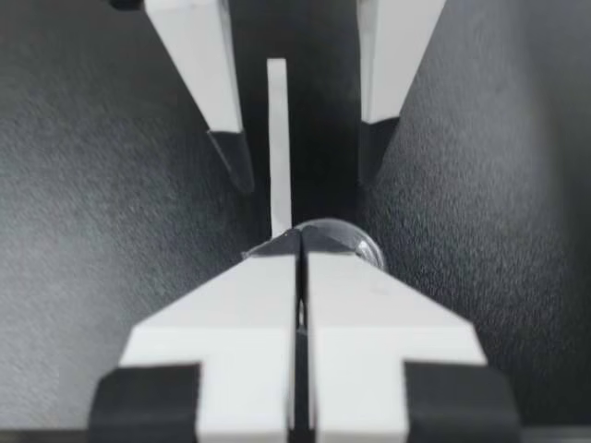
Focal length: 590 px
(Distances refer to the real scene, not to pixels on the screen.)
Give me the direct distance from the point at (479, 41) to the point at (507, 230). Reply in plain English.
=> Around 99 mm.
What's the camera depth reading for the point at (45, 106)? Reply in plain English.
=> Roughly 280 mm.
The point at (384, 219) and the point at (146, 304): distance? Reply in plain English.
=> It comes to 107 mm.
